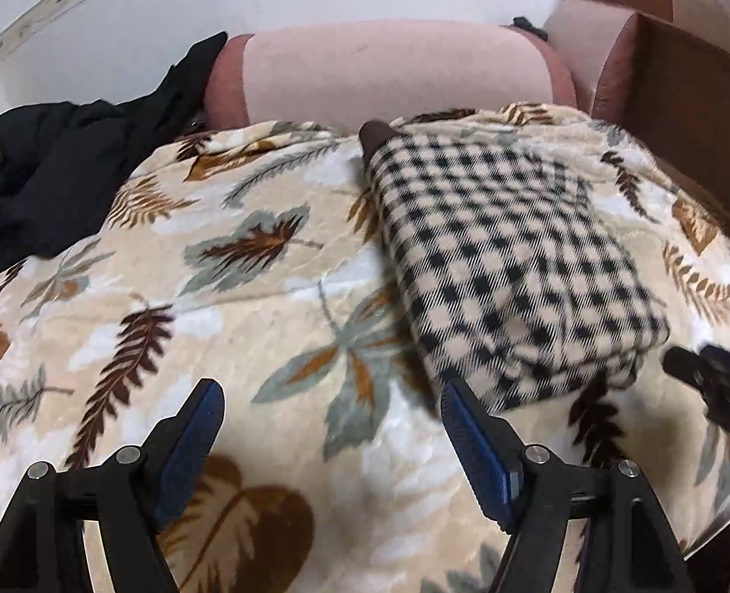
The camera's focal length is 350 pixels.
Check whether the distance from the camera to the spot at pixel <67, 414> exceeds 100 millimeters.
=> Yes
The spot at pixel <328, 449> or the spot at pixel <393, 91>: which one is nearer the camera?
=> spot at pixel <328, 449>
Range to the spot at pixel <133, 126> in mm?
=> 466
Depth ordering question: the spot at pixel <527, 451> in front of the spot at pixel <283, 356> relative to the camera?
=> Yes
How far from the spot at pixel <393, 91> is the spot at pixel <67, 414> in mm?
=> 686
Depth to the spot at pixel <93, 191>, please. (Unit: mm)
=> 399
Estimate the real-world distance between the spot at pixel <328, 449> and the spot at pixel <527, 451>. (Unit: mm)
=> 160
